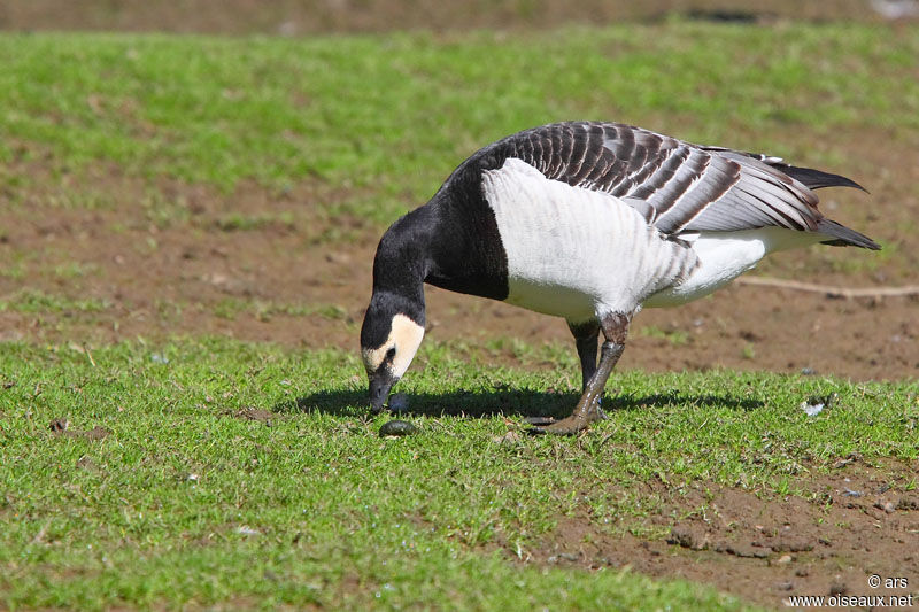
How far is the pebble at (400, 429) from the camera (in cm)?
1321.9
